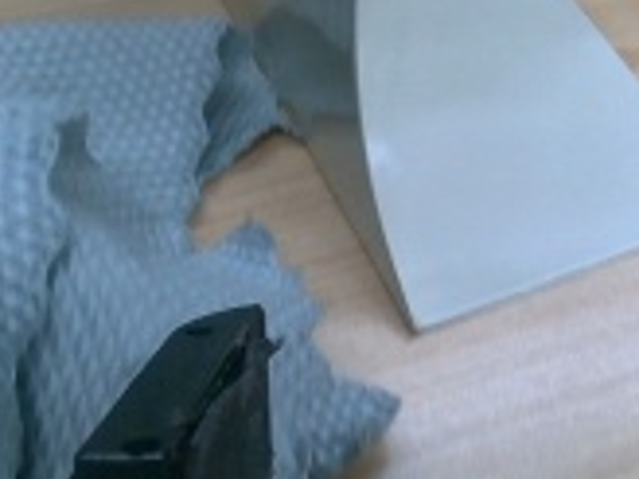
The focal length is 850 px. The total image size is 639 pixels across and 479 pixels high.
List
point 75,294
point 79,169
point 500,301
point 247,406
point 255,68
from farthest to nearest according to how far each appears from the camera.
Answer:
1. point 255,68
2. point 500,301
3. point 79,169
4. point 75,294
5. point 247,406

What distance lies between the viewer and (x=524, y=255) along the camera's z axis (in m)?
0.176

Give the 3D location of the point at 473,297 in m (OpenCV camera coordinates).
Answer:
(0.031, 0.012, 0.170)

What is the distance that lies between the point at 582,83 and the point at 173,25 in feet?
0.320

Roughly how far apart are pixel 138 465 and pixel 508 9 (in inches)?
7.22

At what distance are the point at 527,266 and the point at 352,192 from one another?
4.0 cm

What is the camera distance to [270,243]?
0.161 m

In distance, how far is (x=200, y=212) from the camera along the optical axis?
0.590 feet

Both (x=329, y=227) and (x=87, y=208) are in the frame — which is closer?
(x=87, y=208)

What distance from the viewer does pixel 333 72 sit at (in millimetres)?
168

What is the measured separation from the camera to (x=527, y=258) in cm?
17.6

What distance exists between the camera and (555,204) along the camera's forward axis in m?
0.185

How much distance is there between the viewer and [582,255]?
0.176m

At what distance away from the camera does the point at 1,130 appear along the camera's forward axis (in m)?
0.128

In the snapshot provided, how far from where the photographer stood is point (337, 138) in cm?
17.6

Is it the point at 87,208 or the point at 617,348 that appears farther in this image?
the point at 617,348

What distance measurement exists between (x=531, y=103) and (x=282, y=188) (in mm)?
65

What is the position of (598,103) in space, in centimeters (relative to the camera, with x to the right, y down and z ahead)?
(6.8, -3.3, 20.4)

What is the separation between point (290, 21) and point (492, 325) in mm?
75

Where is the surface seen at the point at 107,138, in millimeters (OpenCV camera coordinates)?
(-42, -20, 180)

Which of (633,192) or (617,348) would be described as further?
(633,192)

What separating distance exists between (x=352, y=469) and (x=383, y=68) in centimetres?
10.2

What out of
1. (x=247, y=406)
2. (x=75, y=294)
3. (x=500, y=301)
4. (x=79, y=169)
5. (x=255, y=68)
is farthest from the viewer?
(x=255, y=68)
